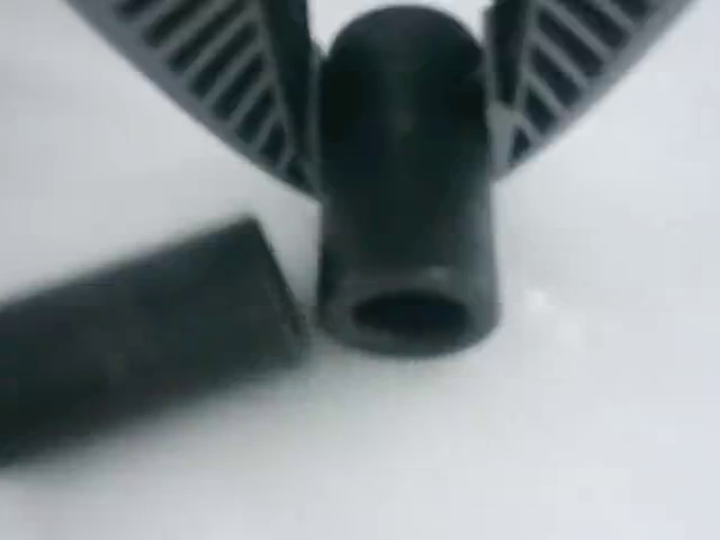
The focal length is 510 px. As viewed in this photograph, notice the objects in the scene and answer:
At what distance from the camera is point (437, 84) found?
0.092 m

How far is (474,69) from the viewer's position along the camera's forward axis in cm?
9.6

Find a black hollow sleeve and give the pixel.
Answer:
(405, 225)

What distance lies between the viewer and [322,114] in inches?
3.92
